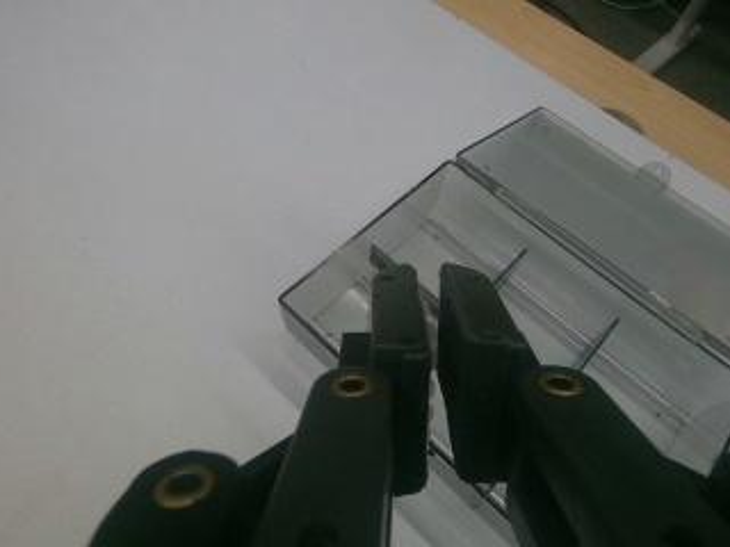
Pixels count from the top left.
Of the spot at (582, 329) and the spot at (361, 349), nearest the camera position is the spot at (361, 349).
Of the spot at (724, 308) and the spot at (71, 420), nearest the camera position is the spot at (71, 420).
Of the spot at (94, 386) and the spot at (272, 229), nearest the camera position is the spot at (94, 386).
